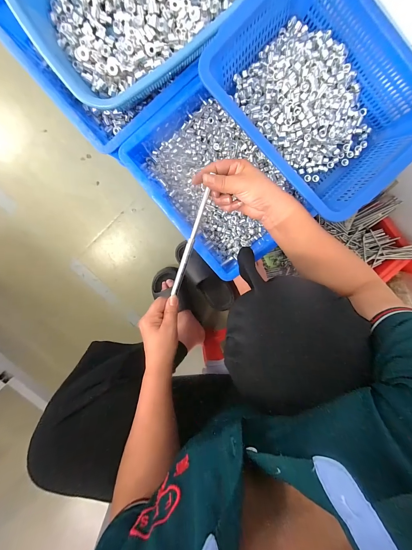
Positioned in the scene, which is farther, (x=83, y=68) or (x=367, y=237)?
(x=367, y=237)

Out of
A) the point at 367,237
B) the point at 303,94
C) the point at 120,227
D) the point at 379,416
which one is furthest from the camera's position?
the point at 120,227

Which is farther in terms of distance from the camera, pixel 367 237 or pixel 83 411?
pixel 367 237

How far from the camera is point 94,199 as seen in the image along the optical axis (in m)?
0.683

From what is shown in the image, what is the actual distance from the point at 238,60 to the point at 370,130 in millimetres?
259

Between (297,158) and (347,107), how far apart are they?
0.106 m

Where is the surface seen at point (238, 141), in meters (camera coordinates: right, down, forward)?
(0.063, -0.264, 0.401)

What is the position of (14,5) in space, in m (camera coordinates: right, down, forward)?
(-0.269, -0.381, 0.281)

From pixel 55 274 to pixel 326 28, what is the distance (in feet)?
2.982

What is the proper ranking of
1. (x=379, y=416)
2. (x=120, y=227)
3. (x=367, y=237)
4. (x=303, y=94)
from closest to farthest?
(x=379, y=416)
(x=303, y=94)
(x=367, y=237)
(x=120, y=227)

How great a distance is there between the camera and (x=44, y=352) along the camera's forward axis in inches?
30.91

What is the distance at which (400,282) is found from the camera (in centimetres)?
67.9

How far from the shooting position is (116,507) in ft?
1.091

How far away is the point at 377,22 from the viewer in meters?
0.252

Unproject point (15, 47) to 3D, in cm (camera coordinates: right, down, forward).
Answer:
(-29.7, -35.9, 32.0)

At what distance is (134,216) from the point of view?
691 millimetres

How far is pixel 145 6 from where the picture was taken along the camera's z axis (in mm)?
309

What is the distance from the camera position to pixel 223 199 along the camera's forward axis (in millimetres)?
334

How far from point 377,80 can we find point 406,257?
0.462 metres

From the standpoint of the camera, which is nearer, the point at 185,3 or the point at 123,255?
the point at 185,3

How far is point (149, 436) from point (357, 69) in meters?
0.646

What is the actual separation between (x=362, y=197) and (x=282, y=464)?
33.3cm

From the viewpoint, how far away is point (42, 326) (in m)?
0.783
